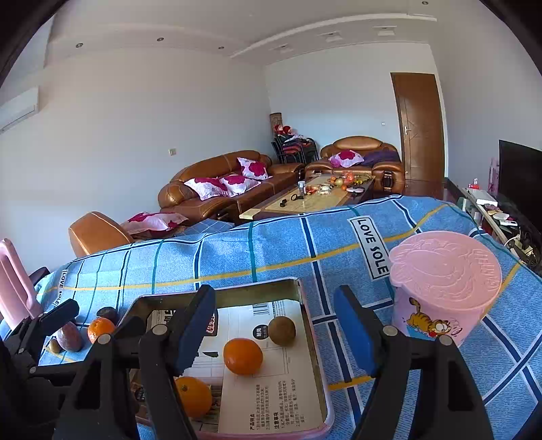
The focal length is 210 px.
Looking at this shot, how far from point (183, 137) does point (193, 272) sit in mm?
2832

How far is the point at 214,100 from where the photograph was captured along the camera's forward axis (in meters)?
2.773

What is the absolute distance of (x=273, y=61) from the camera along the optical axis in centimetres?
332.4

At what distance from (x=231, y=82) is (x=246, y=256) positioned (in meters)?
3.907

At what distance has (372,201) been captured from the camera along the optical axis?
30.7cm

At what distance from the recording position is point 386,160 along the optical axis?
2658 millimetres

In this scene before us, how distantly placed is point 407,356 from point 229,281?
230 mm

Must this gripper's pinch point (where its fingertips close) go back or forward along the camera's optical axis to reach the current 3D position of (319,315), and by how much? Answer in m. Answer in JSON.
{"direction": "forward", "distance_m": 0.078}

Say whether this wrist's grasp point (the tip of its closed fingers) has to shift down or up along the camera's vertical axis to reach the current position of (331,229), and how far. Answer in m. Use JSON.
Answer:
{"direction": "up", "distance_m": 0.041}

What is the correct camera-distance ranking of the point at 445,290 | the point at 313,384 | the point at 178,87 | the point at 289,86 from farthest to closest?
1. the point at 289,86
2. the point at 178,87
3. the point at 313,384
4. the point at 445,290

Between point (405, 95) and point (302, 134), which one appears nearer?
point (405, 95)

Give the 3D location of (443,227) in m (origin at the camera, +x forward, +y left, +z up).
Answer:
(0.207, -0.224, 0.008)

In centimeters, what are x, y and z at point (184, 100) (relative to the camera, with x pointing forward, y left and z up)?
(234.7, 127.1, 191.3)

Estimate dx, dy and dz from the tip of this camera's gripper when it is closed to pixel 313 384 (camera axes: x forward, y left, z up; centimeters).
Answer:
(0.5, -3.2, -8.7)

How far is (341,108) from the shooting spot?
10.797 ft

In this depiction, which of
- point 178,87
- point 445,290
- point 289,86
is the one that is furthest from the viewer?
point 289,86

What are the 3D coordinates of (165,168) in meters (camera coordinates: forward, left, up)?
(2.326, 1.387, 0.827)

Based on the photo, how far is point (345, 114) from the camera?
3.314 meters

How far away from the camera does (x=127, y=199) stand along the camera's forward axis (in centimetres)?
195.9

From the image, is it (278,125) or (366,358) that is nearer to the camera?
(366,358)

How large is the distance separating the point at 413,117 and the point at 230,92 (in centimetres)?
332.8

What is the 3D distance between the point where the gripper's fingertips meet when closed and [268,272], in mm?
125

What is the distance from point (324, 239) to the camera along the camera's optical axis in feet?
0.862

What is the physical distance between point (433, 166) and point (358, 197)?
2912 mm

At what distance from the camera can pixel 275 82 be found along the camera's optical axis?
361.3 centimetres

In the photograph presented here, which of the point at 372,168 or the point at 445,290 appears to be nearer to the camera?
the point at 445,290

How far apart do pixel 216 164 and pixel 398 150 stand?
3.188 meters
